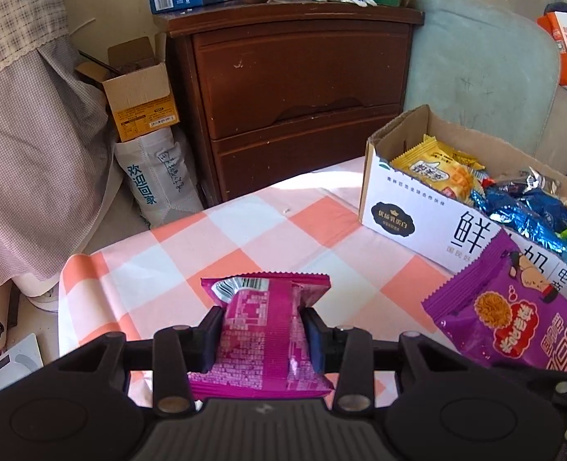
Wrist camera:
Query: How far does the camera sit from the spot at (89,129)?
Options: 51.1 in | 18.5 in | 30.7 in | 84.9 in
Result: 18.5 in
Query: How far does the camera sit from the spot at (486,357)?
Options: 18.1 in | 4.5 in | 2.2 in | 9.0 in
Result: 4.5 in
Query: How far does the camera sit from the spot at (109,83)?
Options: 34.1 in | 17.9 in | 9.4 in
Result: 17.9 in
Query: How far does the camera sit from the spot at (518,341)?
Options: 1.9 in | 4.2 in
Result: 4.2 in
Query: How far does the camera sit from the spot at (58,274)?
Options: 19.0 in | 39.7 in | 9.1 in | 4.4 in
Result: 19.0 in
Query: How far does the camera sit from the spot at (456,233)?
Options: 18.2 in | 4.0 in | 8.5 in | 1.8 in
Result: 8.5 in
